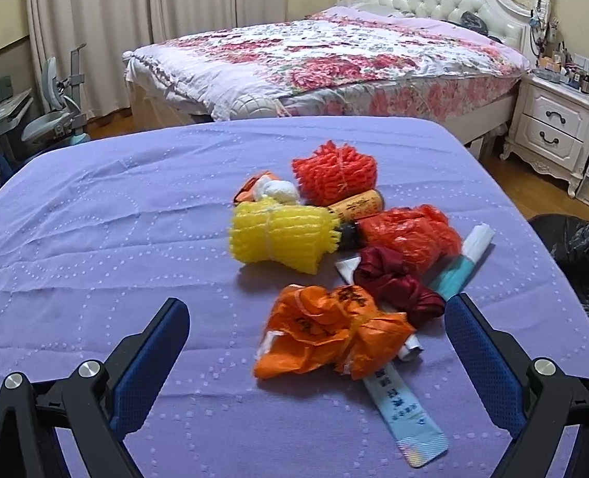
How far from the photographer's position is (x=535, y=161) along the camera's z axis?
54.78 inches

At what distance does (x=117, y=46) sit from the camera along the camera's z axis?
198.0cm

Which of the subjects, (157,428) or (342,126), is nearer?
(157,428)

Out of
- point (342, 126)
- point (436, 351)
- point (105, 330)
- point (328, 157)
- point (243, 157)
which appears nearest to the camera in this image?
point (436, 351)

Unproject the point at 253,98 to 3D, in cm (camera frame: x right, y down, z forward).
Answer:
(-7.6, -24.6, 51.9)

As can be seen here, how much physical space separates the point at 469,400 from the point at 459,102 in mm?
1152

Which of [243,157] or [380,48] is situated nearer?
[243,157]

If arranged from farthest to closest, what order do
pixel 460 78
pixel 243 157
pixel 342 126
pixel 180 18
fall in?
pixel 180 18 → pixel 460 78 → pixel 342 126 → pixel 243 157

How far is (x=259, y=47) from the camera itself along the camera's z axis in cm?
99.3

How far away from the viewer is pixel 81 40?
5.729 feet

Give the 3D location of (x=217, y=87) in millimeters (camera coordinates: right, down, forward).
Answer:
(-171, -321, 615)

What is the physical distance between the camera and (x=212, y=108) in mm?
605

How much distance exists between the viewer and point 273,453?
0.144m

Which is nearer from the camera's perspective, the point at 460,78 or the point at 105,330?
the point at 105,330

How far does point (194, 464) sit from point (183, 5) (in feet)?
9.856

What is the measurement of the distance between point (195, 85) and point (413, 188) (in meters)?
0.614

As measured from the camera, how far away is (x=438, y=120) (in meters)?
0.971

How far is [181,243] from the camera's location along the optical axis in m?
0.268

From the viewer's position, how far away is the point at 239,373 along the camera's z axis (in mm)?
181

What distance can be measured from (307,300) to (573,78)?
207.4cm

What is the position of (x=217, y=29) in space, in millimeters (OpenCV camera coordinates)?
(-741, -1890, 2390)

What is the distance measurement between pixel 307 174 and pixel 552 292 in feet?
0.800

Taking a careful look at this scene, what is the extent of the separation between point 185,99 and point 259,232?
651 millimetres
